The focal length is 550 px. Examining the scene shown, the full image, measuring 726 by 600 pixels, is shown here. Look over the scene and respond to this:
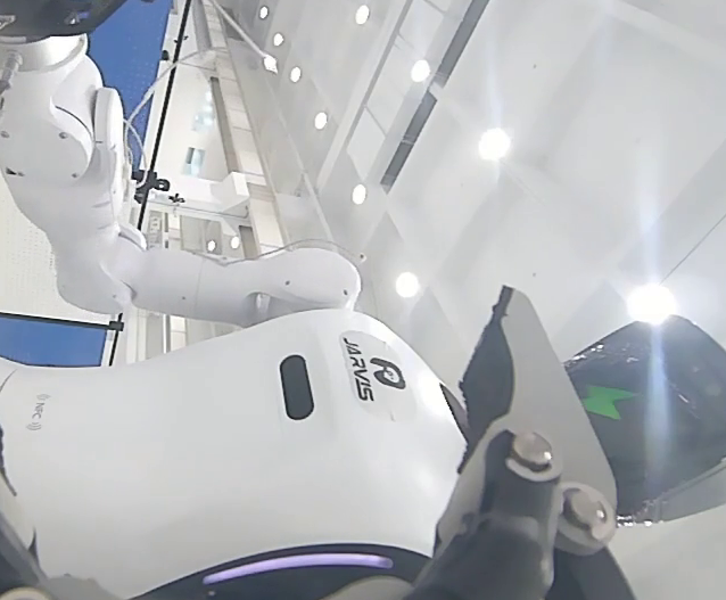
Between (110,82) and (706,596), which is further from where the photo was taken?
(706,596)

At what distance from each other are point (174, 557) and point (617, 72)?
507.8cm

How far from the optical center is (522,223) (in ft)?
16.815

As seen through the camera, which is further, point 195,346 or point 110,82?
point 110,82

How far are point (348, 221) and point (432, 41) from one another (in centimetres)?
219.9

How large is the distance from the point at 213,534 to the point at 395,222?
594.7 centimetres

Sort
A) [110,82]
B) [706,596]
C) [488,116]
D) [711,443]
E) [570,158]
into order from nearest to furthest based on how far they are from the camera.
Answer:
[711,443] < [110,82] < [706,596] < [570,158] < [488,116]

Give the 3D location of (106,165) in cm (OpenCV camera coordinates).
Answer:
(-22.0, -11.7, 43.7)

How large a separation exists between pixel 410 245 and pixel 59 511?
5.783 m

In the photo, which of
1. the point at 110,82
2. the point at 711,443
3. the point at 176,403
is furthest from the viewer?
the point at 110,82

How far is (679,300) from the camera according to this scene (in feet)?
14.323

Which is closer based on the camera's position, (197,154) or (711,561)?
(711,561)

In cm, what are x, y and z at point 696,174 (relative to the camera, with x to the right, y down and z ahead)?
(224.4, -85.9, 418.5)

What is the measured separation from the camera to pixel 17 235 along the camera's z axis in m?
3.254

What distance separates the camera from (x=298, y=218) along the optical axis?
714.9cm

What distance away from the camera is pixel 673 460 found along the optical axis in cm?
52.8

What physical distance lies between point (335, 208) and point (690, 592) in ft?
16.138

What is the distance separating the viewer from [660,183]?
14.337 feet

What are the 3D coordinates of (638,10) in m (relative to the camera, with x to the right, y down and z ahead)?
(2.037, -2.145, 4.384)

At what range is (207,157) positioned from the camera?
6886 mm

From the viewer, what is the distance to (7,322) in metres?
3.680

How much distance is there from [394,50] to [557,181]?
8.541 feet

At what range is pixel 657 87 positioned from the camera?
437.2 centimetres
